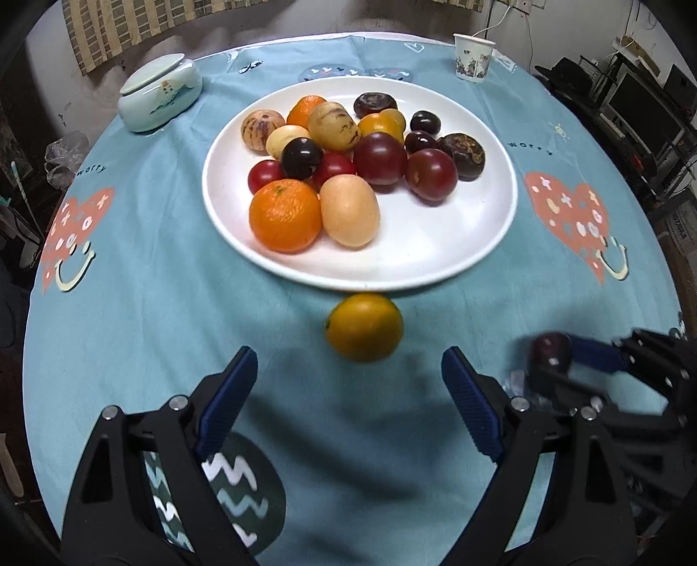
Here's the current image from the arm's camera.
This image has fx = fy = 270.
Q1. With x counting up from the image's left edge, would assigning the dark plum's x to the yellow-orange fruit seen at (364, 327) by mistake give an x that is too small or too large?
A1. Too large.

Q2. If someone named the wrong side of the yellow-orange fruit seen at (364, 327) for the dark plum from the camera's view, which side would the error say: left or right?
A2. Left.

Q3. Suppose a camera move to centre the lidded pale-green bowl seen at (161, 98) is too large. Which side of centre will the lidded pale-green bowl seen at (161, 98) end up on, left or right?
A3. Right.

